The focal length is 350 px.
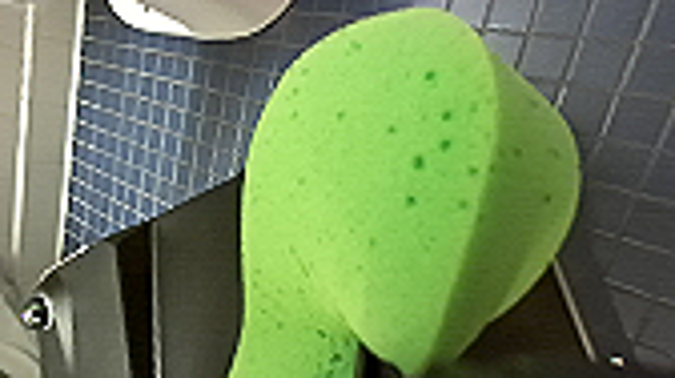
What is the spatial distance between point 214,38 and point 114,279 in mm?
454

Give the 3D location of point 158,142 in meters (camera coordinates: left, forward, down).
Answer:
(0.372, 0.770, -0.109)

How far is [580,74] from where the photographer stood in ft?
1.319

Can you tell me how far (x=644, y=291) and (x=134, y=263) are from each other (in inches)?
23.47

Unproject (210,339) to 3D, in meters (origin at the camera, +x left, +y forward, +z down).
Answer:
(0.124, 0.370, 0.156)

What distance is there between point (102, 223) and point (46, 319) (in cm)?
49.5

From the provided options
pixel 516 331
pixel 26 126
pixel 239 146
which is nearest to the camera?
pixel 516 331

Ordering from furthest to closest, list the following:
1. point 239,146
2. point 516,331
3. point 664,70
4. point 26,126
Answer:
point 26,126, point 239,146, point 664,70, point 516,331

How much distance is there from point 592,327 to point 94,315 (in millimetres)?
495

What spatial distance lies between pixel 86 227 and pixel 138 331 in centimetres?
68.7

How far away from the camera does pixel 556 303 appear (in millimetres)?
195

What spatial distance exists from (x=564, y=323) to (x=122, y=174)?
0.909 meters

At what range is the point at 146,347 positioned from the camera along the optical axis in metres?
0.403

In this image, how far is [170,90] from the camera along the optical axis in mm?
736

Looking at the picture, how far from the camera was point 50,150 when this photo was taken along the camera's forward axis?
0.914m

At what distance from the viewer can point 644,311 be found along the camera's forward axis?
397 mm

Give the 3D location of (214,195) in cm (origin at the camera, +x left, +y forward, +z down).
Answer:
(12.5, 39.0, 0.3)

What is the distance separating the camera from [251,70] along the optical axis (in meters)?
0.617

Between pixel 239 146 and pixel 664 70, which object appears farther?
pixel 239 146

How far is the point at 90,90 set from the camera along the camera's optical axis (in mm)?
882

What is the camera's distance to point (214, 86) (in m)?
0.665

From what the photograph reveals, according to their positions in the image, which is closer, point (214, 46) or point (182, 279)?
point (182, 279)

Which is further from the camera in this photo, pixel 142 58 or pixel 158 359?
pixel 142 58
